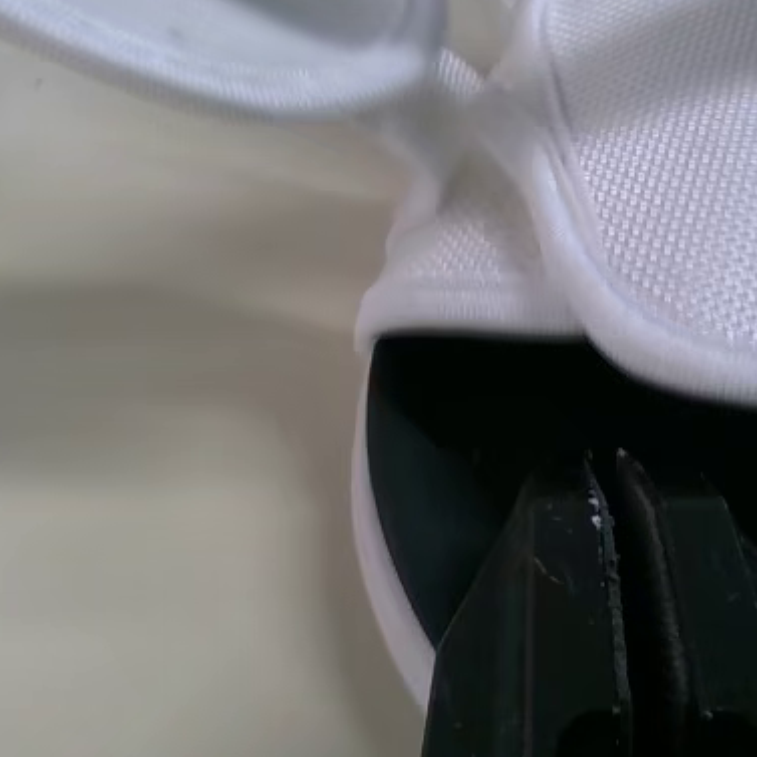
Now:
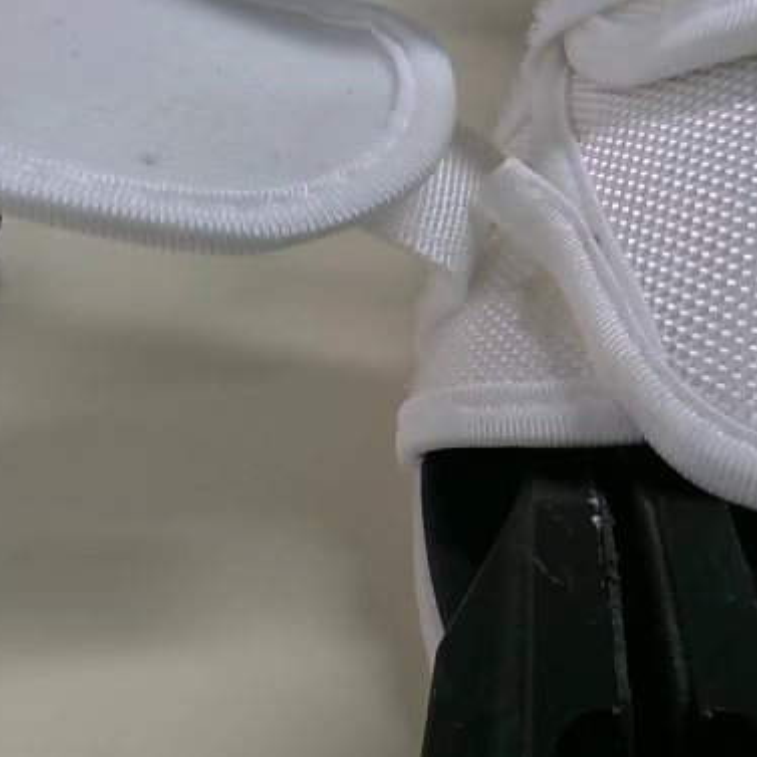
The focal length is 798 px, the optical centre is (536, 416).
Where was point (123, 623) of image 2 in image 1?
[59, 481]
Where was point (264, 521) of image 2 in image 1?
[197, 401]
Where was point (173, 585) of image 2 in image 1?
[108, 451]
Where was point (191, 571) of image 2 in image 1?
[126, 440]
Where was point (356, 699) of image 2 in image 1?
[273, 556]
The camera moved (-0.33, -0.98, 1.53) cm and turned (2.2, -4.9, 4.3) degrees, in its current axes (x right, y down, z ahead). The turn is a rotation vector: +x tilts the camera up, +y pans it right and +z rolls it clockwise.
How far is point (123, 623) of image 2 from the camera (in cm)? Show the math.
In image 1: (59, 481)
Lens distortion: small
With the camera's turn undone = (59, 481) rotated by (-2.2, 4.9, -4.3) degrees = (152, 540)
Disparity in y = 540 - 623 = -83 px
Pixels from centre = 540 - 416 = 124 px
Depth = (focal length × move down - pixels from centre × move ahead) / disparity = (798 × (-0.98) - 124 × 1.53) / (-83) = (-782.04 - 189.72) / (-83) = -971.76 / (-83) = 11.7 cm
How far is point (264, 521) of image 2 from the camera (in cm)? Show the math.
In image 1: (197, 401)
Lens distortion: small
With the camera's turn undone = (197, 401) rotated by (-2.2, 4.9, -4.3) degrees = (276, 454)
Disparity in y = 454 - 521 = -67 px
Pixels from centre = 454 - 416 = 38 px
Depth = (focal length × move down - pixels from centre × move ahead) / disparity = (798 × (-0.98) - 38 × 1.53) / (-67) = (-782.04 - 58.14) / (-67) = -840.18 / (-67) = 12.5 cm
